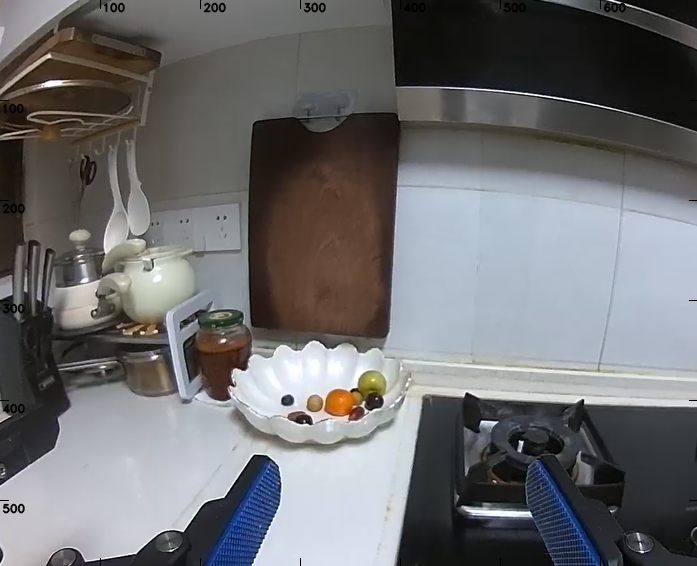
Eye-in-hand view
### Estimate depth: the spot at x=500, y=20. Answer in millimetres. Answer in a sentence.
The spot at x=500, y=20 is at a depth of 452 millimeters.

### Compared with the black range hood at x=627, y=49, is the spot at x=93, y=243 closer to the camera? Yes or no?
No

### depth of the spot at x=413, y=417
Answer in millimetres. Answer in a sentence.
Judging by eye, the spot at x=413, y=417 is 613 millimeters from the camera.

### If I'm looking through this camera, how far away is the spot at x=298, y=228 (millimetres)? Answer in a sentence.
The image puts the spot at x=298, y=228 at a depth of 712 millimeters.

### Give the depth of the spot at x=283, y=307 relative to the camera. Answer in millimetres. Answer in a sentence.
The range from the camera to the spot at x=283, y=307 is 747 millimeters.

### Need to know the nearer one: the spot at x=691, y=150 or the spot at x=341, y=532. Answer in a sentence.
The spot at x=691, y=150 and the spot at x=341, y=532 differ in depth, and the closer of them is the spot at x=341, y=532.

